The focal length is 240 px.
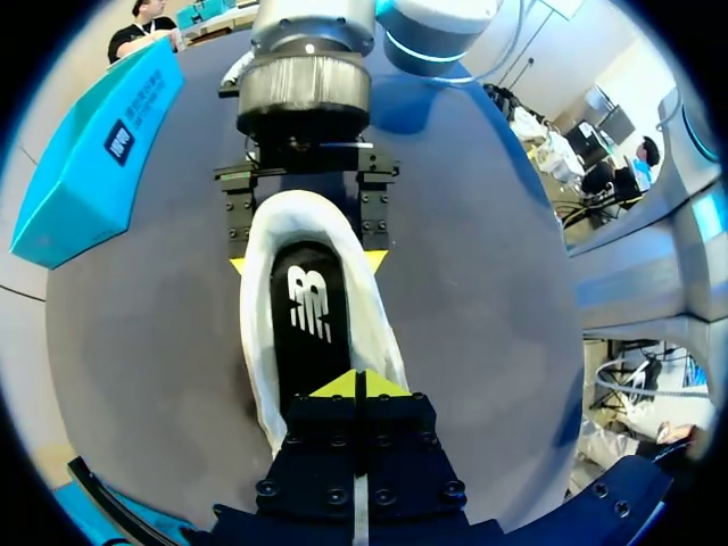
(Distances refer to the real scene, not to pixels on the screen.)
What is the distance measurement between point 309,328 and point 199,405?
0.15 m

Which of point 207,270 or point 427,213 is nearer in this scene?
point 207,270

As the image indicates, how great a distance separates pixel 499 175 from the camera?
0.29 m

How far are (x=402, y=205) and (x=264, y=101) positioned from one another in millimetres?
201

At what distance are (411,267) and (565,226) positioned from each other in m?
1.75

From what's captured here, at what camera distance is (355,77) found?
0.08 m

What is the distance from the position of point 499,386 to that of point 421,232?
20.1 centimetres

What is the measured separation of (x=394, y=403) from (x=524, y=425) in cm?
28.7

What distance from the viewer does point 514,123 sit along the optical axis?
1.42 metres

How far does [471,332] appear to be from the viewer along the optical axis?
0.770 feet

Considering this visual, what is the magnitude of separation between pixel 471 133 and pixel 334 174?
0.796 feet

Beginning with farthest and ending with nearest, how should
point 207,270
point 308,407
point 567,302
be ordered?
point 567,302 → point 207,270 → point 308,407

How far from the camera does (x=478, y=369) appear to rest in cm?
22.7

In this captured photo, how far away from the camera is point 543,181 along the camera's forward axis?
55.88 inches

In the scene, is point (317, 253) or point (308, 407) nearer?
point (308, 407)

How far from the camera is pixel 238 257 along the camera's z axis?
160mm

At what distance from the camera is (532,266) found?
0.881 feet

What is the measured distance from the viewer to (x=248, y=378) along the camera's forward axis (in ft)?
0.63

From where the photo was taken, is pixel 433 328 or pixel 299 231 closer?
pixel 299 231

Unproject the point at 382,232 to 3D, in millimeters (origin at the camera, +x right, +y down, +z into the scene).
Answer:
(15, -34, 176)

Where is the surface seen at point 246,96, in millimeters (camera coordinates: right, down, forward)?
(-51, -80, 74)

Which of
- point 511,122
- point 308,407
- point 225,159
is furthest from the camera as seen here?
point 511,122

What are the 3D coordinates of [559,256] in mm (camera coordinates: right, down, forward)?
(310, -35, 284)
